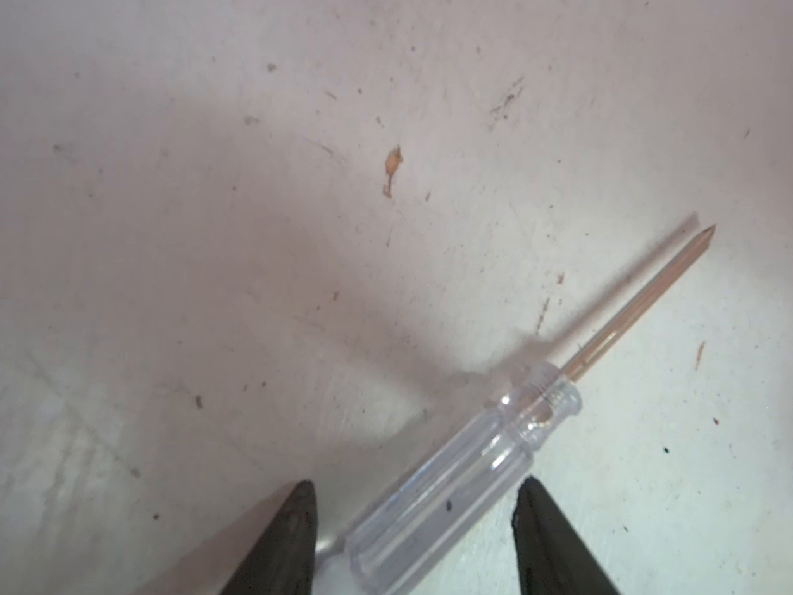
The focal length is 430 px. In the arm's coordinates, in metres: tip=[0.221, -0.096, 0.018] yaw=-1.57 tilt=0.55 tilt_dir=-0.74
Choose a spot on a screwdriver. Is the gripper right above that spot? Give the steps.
Screwdriver: pixel (377, 563)
Spot straight below the gripper: (391, 485)
Gap right in the image ≈ -0.004 m
Gap up in the image ≈ -0.017 m
Image right, in the arm's axes = (cos(yaw), sin(yaw)) = (cos(-1.57), sin(-1.57)) = (0.001, -1.000)
Image up, in the arm's axes = (-sin(yaw), cos(yaw)) = (1.000, 0.001)
Move = gap right * image right + gap up * image up = -0.004 * (0.001, -1.000) + (-0.017) * (1.000, 0.001) = (-0.017, 0.004) m
Target = tip + move = (0.221, -0.096) + (-0.017, 0.004) = (0.204, -0.092) m
Distance to move = sqrt((-0.017)^2 + 0.004^2) = 0.017 m
Lined up (within 0.02 m)? 0.017 < 0.02, so yes
